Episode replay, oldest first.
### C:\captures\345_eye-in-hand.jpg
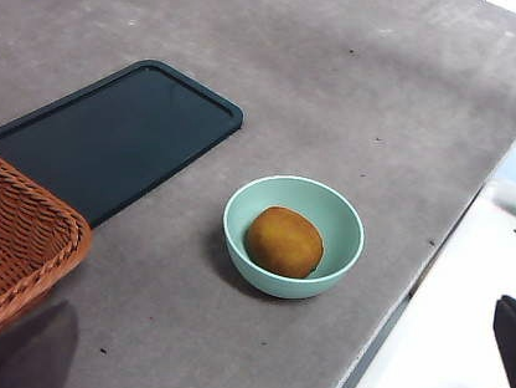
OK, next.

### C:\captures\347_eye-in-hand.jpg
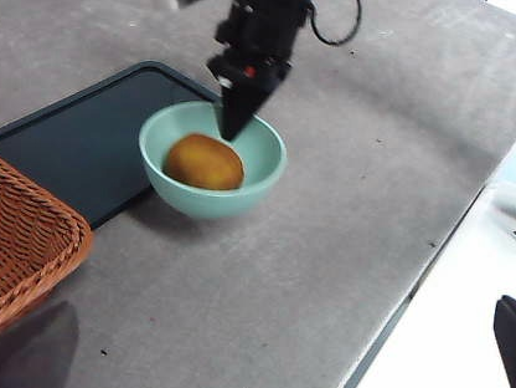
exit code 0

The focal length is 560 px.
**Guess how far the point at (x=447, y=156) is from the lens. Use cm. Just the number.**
65.8

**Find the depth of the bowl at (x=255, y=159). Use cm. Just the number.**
54.7

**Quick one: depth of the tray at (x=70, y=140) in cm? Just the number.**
59.0

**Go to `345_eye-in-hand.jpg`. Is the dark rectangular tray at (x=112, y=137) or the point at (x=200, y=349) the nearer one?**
point at (x=200, y=349)

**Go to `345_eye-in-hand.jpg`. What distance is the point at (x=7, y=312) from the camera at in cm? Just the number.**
38.3

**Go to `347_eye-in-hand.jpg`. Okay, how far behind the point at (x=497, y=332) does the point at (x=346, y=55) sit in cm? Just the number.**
67.6

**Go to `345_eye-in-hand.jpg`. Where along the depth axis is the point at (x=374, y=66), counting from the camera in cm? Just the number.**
78.2

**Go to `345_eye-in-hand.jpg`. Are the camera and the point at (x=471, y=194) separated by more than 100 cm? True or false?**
False

